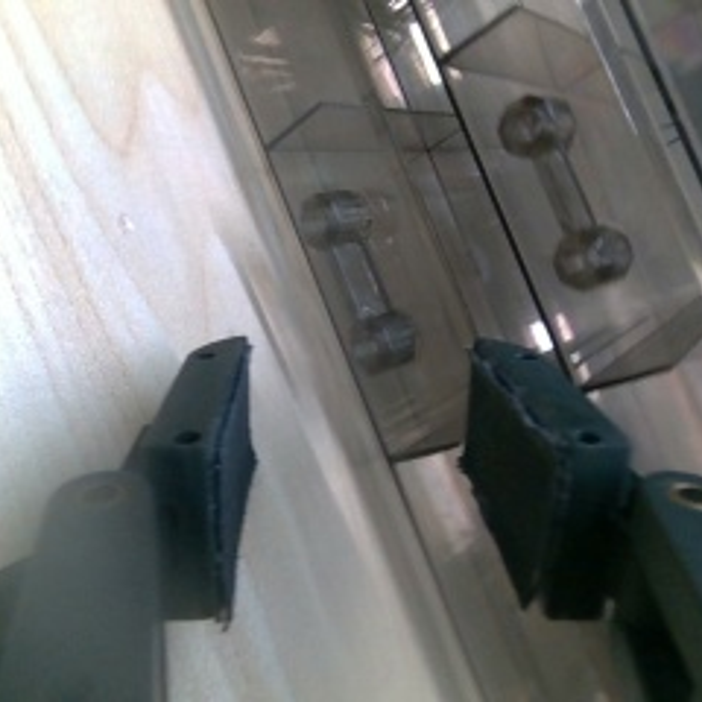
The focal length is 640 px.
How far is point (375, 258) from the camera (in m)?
0.14
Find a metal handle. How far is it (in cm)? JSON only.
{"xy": [592, 255], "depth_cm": 11.2}
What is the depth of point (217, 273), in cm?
12.0
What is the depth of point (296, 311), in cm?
13.0
